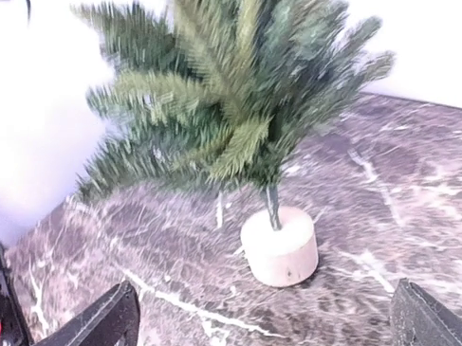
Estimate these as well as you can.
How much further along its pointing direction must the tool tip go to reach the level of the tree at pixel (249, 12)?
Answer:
I'd say 113 mm.
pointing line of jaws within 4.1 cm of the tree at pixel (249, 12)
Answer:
no
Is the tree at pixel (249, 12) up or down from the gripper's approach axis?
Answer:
You'd move up.
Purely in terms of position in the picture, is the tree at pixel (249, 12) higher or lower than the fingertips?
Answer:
In the picture, the tree at pixel (249, 12) appears higher than the fingertips.
